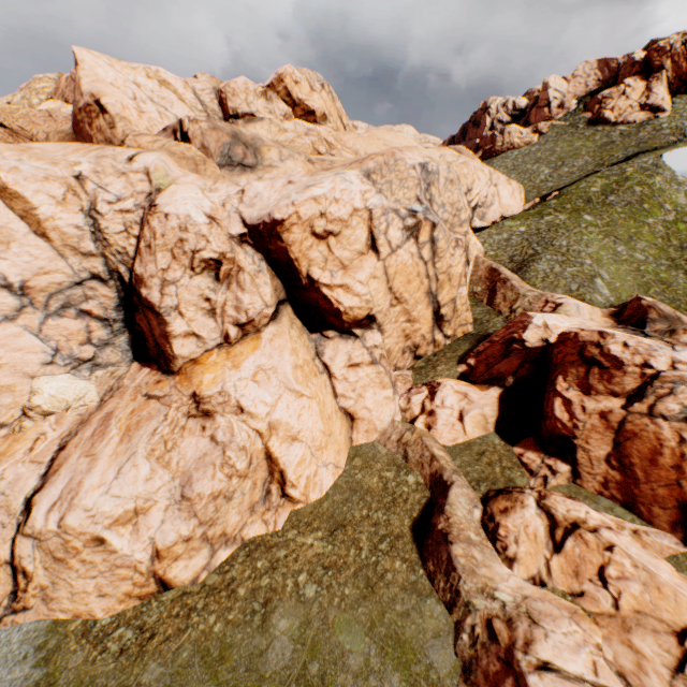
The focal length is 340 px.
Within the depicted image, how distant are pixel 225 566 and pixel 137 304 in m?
16.5

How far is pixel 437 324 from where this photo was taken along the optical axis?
28.5 meters

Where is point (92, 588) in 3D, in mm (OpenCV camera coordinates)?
(-10848, 10616, 14867)

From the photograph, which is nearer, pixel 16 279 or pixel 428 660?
pixel 428 660

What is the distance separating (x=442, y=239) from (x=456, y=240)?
90.8 inches

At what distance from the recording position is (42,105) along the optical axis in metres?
75.3

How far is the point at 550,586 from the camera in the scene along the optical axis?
14.2 meters

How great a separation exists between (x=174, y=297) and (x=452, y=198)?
72.0 ft

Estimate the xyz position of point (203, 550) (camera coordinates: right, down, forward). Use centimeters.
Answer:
(-655, 966, 1606)

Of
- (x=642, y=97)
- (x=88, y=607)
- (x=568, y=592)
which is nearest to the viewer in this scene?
(x=568, y=592)

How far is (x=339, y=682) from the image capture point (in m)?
12.2

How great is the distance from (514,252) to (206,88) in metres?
39.0

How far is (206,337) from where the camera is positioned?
21188 mm

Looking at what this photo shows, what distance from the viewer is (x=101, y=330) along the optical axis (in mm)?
23703

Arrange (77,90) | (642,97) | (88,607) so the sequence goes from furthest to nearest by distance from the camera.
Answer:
(642,97) > (77,90) > (88,607)

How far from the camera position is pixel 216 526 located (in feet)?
53.6

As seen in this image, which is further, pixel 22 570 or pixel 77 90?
pixel 77 90

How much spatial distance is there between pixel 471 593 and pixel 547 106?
99.1m

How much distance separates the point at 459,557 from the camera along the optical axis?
48.4 ft

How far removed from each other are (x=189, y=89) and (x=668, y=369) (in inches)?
1883

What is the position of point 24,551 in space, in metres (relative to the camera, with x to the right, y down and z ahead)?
(-14.49, 9.42, 15.59)

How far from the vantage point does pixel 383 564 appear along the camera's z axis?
15.6 meters
